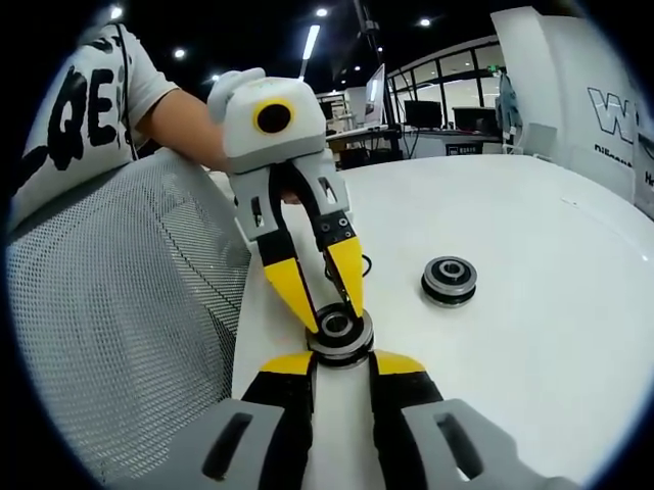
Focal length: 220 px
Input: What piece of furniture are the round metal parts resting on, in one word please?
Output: Table
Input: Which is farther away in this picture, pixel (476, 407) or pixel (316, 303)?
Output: Pixel (316, 303).
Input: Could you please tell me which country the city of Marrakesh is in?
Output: Marrakesh is in Morocco.
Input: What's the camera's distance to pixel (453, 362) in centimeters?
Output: Approximately 10.1 cm.
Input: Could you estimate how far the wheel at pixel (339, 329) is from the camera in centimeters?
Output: Approximately 12.2 cm.
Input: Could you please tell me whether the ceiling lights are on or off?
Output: They are on
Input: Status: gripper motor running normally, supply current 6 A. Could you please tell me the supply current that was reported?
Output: 6 A
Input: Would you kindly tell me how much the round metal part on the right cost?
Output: I'm afraid I can't tell its price from the photo.
